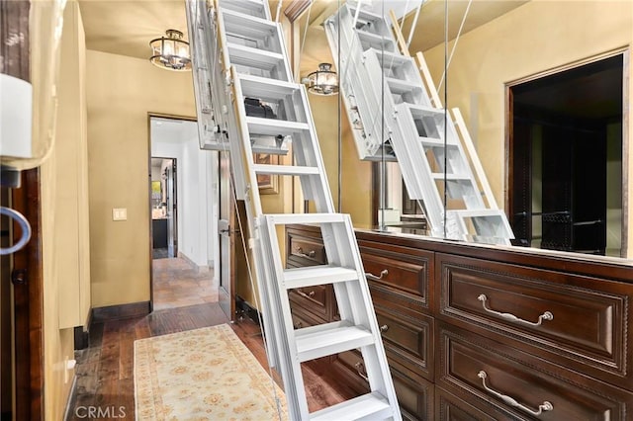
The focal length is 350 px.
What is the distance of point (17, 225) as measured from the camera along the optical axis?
1.30 m

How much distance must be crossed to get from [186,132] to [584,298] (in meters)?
7.03

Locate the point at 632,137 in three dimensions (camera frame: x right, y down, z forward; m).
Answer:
(1.31, -0.30, 1.45)

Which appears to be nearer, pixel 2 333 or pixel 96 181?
pixel 2 333

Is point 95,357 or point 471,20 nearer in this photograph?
point 471,20

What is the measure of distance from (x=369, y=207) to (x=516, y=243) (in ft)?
3.92

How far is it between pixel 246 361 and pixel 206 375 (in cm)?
34

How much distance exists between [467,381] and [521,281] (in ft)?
1.64

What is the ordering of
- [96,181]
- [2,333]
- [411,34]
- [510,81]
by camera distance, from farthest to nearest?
[96,181] → [411,34] → [510,81] → [2,333]

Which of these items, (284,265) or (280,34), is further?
(284,265)

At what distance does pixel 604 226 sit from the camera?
1490 millimetres

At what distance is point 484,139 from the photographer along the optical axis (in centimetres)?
203

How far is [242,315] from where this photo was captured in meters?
3.79

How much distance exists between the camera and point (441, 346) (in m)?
1.52

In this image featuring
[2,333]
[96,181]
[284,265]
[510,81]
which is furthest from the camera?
[96,181]

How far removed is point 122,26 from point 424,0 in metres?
2.60

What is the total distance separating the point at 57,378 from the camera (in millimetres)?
1732

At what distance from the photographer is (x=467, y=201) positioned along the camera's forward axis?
6.67 feet

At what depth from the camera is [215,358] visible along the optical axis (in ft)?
9.28

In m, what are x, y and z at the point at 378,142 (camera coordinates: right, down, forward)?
(0.46, -0.50, 2.58)

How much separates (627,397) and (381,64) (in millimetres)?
2261

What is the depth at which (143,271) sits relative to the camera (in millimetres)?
3947

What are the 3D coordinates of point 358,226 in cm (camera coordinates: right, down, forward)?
(29, 11, 244)
